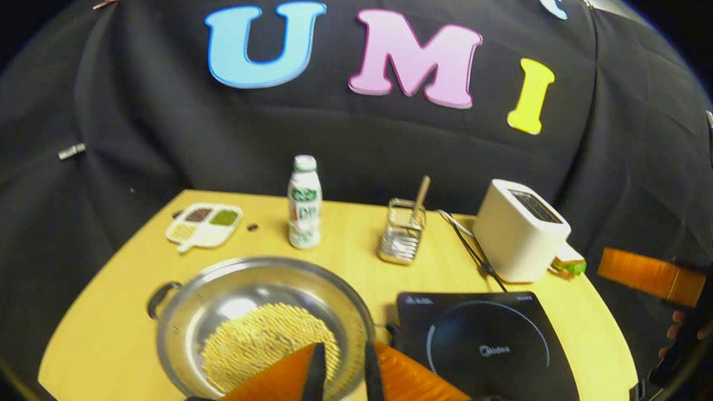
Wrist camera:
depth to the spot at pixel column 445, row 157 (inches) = 30.0
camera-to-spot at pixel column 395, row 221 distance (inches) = 21.1
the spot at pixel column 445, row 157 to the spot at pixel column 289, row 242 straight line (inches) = 21.0
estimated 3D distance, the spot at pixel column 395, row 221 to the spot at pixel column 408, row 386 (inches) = 18.0
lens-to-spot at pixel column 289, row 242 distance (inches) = 21.2
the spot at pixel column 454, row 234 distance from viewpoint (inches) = 24.7
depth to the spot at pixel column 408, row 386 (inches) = 3.3
